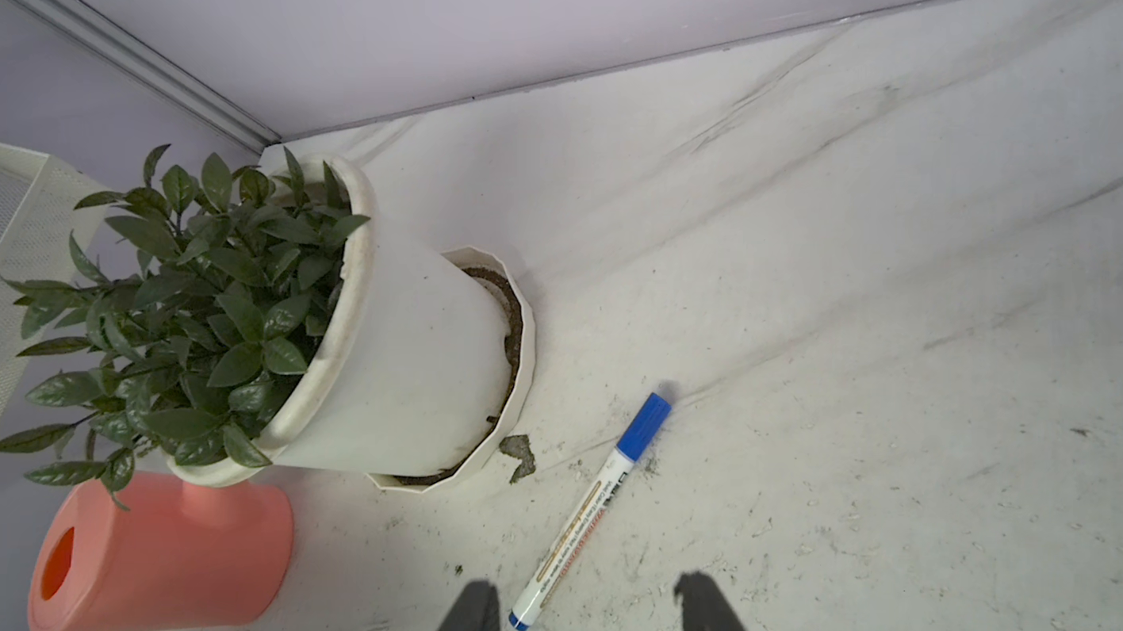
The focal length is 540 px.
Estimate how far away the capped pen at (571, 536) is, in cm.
26.9
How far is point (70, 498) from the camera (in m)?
0.358
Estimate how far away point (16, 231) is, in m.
0.431
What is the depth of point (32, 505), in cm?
56.1
